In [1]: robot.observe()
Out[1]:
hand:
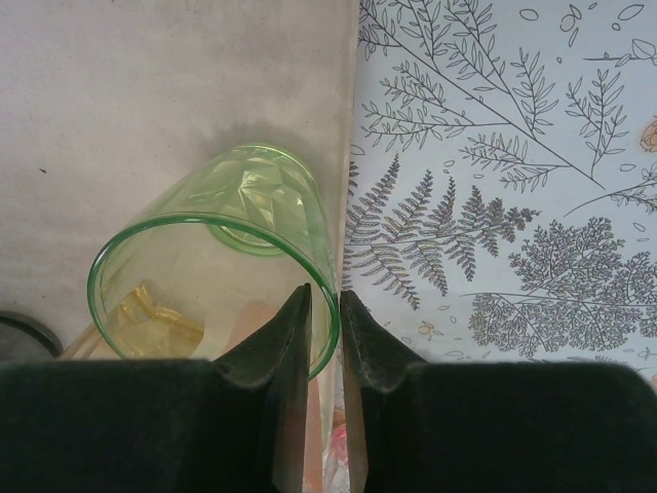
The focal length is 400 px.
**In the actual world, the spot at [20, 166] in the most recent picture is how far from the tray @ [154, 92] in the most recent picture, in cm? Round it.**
~9 centimeters

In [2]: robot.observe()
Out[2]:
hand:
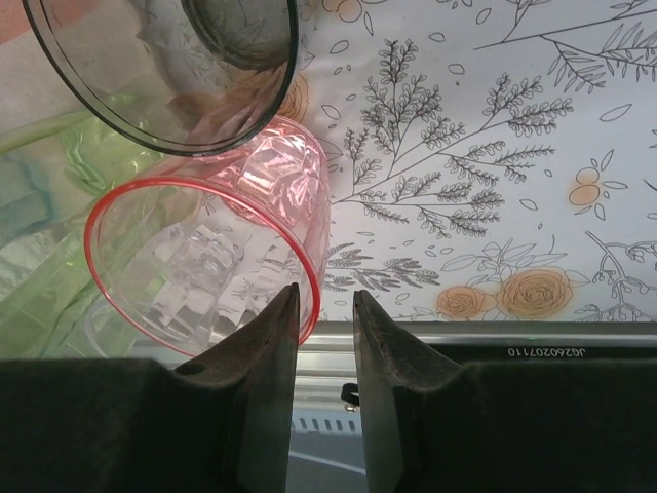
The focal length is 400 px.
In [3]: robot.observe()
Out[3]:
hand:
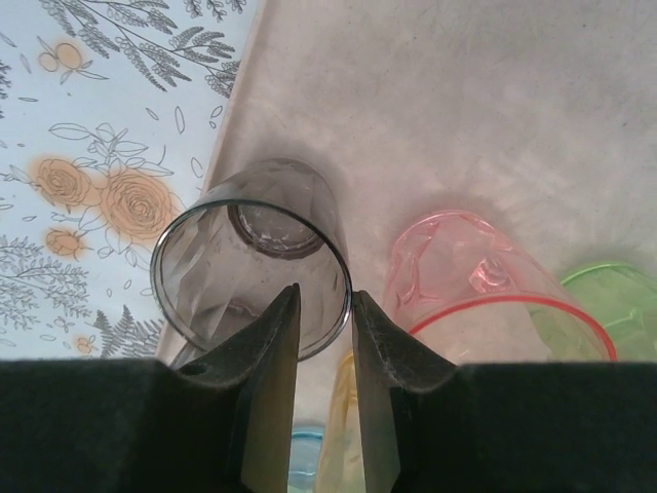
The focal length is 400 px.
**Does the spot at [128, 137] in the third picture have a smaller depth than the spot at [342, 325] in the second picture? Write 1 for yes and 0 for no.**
1

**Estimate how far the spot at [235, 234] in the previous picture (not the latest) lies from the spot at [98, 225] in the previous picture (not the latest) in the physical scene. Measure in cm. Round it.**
~8 centimeters

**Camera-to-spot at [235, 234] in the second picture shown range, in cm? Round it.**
~20 centimeters

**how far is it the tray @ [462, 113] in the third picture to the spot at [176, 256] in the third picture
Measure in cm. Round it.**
~14 centimeters

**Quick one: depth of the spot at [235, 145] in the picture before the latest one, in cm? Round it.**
~12 centimeters

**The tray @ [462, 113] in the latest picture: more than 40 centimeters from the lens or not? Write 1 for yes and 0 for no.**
0

